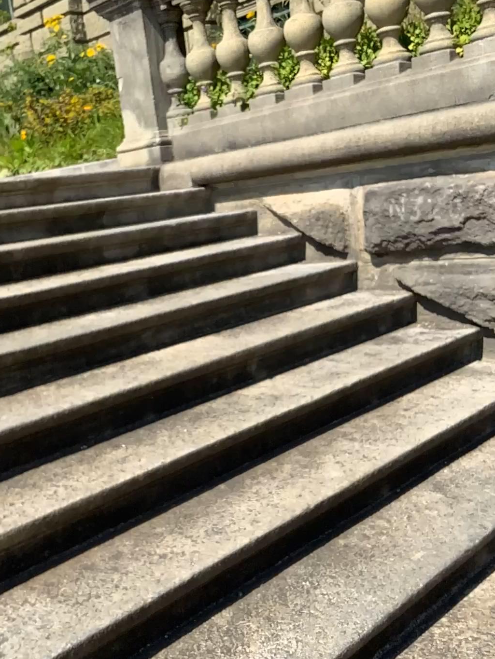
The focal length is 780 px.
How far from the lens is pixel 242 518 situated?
6.79ft

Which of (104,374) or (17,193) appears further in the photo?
(17,193)

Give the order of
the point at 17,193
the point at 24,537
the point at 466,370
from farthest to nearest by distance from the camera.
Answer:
1. the point at 17,193
2. the point at 466,370
3. the point at 24,537

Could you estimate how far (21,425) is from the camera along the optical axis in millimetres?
2242

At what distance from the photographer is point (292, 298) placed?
3.60 metres

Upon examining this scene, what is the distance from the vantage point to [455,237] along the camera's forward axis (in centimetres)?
337

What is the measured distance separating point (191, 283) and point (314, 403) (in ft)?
3.10

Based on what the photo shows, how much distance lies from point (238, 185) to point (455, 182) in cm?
116

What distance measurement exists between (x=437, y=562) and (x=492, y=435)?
0.94 metres

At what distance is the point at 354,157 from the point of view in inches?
141

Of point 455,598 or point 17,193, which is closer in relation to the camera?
point 455,598

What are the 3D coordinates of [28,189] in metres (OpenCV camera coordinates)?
(-1.09, -0.70, 3.84)

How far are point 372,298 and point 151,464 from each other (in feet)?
4.82

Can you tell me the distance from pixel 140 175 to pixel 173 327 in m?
1.36

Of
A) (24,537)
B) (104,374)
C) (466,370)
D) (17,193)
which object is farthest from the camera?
(17,193)

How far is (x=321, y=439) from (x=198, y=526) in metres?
0.71

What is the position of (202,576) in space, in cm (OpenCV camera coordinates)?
(-11, 60, 187)

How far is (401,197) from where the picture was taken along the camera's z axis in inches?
135

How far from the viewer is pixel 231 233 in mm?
3976

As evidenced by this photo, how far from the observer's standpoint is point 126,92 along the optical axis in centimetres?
491

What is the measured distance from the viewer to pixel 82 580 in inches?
71.8

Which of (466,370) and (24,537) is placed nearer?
(24,537)

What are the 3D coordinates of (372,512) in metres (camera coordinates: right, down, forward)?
(0.37, 0.54, 2.34)
